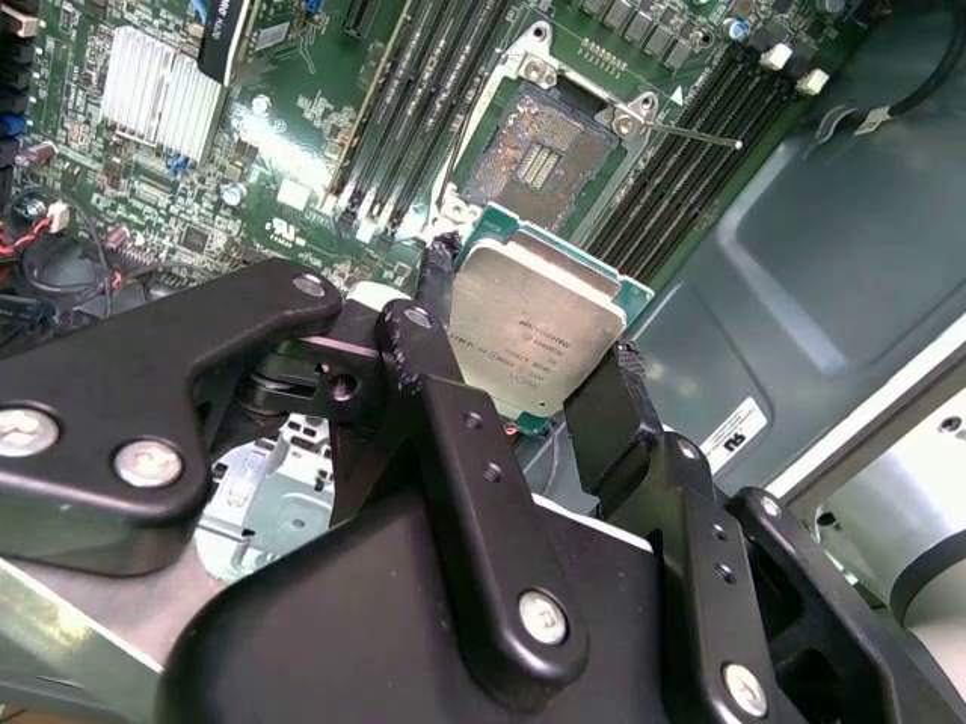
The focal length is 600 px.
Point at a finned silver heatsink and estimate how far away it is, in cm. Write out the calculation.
Location: (159, 101)
Edge pixels: (143, 142), (174, 49)
Apparent span = √((174 - 143)² + (142 - 49)²) = 98 px
Physical span ≈ 4.4 cm
Distance = focal length · physical span / apparent span = 600 · 4.4 / 98 = 26.9 cm
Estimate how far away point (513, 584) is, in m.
0.065
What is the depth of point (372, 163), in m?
0.275
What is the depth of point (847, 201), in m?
0.224
